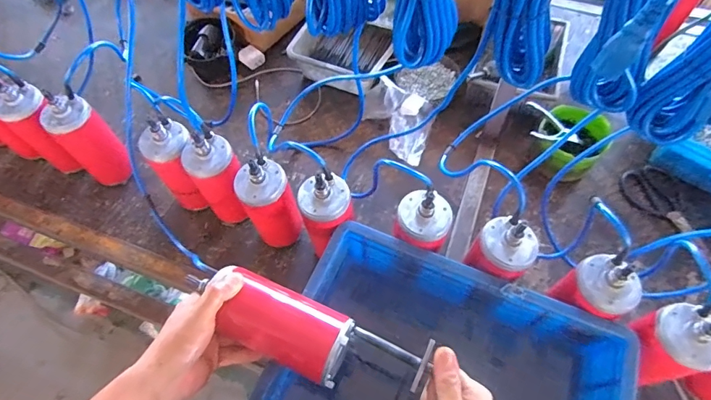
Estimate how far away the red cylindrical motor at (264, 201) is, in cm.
66.7
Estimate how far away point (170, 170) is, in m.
0.671
